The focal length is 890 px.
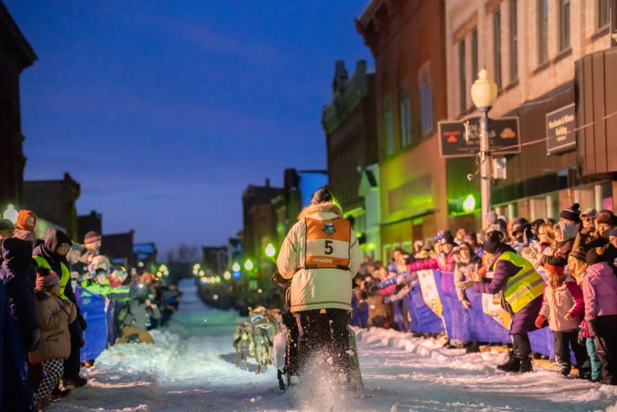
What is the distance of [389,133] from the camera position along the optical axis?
35125mm

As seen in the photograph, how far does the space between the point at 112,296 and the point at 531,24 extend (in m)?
11.0

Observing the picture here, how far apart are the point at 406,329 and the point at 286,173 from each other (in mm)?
53959

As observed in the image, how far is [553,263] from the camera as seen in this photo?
1000 centimetres

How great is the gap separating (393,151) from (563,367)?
2464cm

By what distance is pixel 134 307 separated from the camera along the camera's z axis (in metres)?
17.0

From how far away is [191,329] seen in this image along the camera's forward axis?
29750 millimetres

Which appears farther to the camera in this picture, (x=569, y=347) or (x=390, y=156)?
(x=390, y=156)

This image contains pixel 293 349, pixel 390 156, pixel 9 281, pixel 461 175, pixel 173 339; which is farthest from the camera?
pixel 390 156

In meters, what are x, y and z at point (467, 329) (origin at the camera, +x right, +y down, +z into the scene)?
(2.45, 1.89, 13.74)

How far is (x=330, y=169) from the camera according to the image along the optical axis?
4984 centimetres

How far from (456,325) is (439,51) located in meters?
15.0

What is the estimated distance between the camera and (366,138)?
39656mm

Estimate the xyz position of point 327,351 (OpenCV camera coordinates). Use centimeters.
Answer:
(18, 139, 857)

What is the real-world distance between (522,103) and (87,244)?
10516 millimetres

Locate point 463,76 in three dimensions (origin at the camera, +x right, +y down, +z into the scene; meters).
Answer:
(4.53, -3.78, 26.16)

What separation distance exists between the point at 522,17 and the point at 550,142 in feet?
12.6

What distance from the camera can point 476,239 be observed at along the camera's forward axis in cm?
1589

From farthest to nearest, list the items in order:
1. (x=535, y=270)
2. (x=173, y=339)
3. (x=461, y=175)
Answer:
(x=461, y=175)
(x=173, y=339)
(x=535, y=270)

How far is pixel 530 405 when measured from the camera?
814 centimetres

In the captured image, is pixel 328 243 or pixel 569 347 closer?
pixel 328 243

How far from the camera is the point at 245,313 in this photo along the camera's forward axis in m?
39.9

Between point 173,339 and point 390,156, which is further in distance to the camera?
point 390,156
